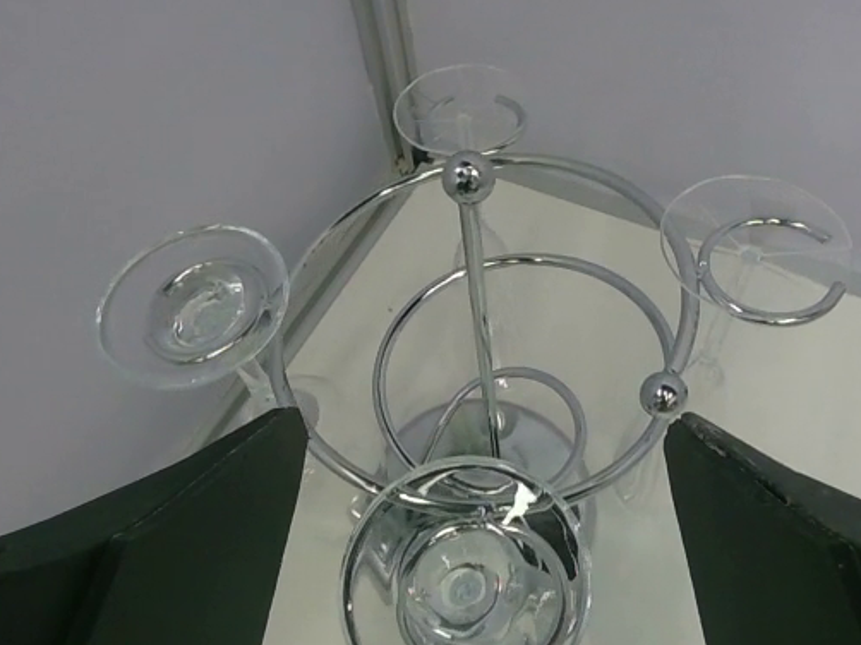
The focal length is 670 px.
> Would lining up on the small ball @ <664, 393> mean heading right?
Yes.
> What lateral offset do the fingertips have to make up to be aligned with the ball-topped central post @ <470, 172>? Answer in centimetres.
Close to 0.3 cm left.
> How much further along its pointing direction must the tool tip go to reach the level of the small ball @ <664, 393>? Answer in centimetres.
It's 3.2 cm.
